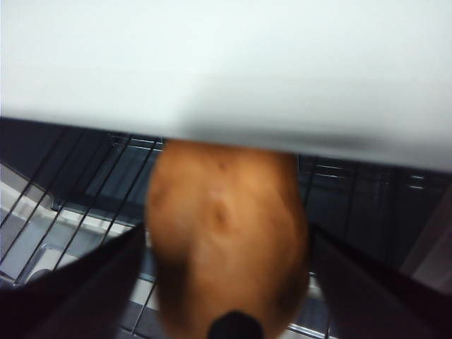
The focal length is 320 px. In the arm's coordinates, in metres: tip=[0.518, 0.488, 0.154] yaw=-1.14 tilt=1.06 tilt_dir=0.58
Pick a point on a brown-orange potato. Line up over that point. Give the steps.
Brown-orange potato: pixel (226, 226)
Going straight down, the gripper lands at: (231, 229)
Error right in the image ≈ 0.007 m
Error up in the image ≈ -0.016 m
Image right, in the arm's axes = (cos(yaw), sin(yaw)) = (cos(-1.14), sin(-1.14)) = (0.418, -0.909)
Image up, in the arm's axes = (-sin(yaw), cos(yaw)) = (0.909, 0.418)
Move = error right · image right + error up · image up = 0.007 · (0.418, -0.909) + (-0.016) · (0.909, 0.418) = (-0.012, -0.013) m
Target = tip + move = (0.518, 0.488) + (-0.012, -0.013) = (0.506, 0.475) m
Distance to move = √((-0.012)² + (-0.013)²) = 0.018 m
Lined up already (within 0.02 m)? 0.018 < 0.02, so yes
